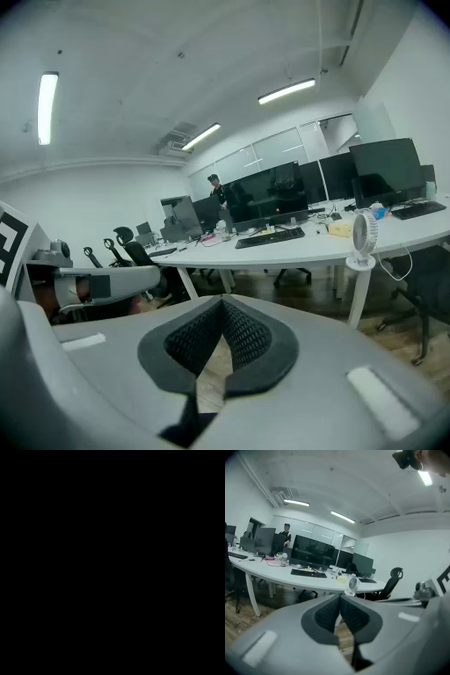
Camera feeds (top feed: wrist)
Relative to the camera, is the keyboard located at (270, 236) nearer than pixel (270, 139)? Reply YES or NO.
YES
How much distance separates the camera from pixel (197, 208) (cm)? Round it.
180 cm
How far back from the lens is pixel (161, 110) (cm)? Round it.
222 cm
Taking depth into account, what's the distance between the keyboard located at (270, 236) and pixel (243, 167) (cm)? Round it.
307 cm
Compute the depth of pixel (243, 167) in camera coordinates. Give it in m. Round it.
3.45 m
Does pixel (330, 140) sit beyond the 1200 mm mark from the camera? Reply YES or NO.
YES
